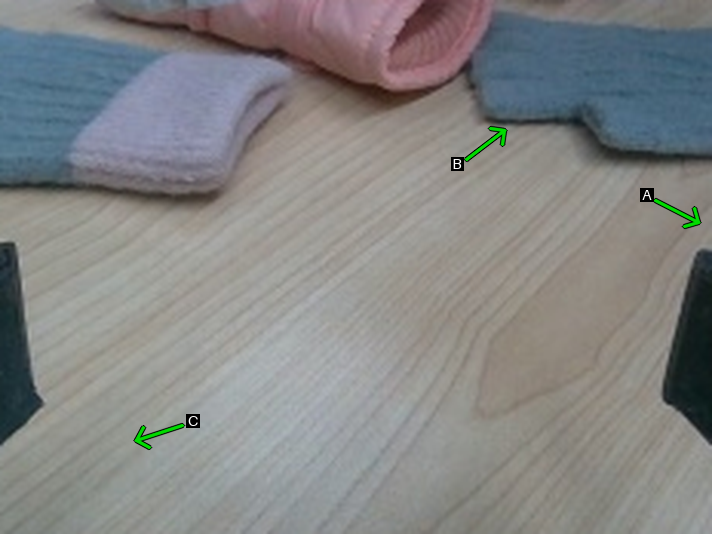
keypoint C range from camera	6 inches.
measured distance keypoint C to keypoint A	7 inches.
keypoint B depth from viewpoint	10 inches.
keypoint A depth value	8 inches.
